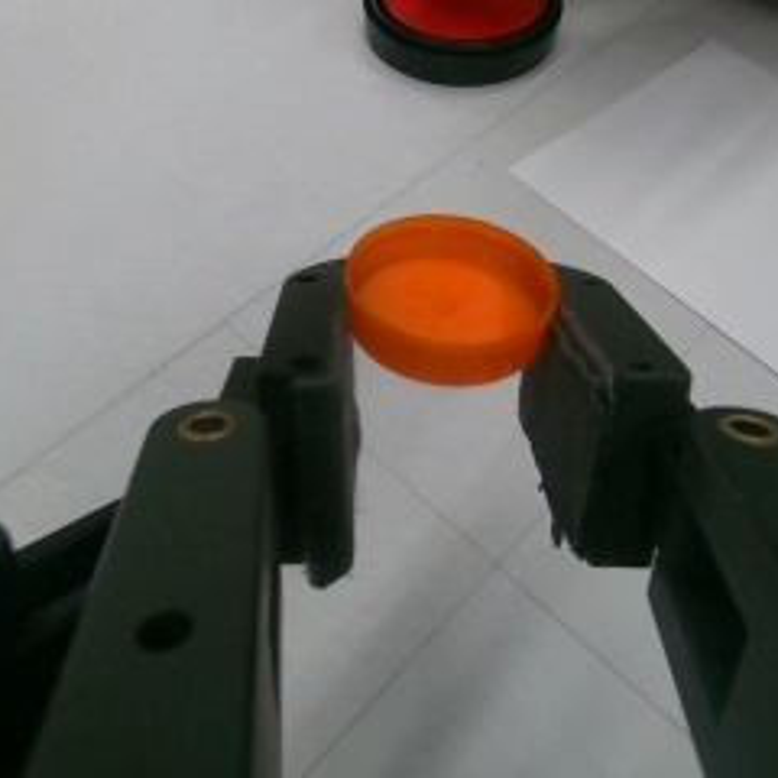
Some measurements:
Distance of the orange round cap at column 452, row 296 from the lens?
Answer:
Depth: 10.5 cm.
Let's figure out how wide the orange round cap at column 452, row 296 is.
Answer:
3.0 cm or so.
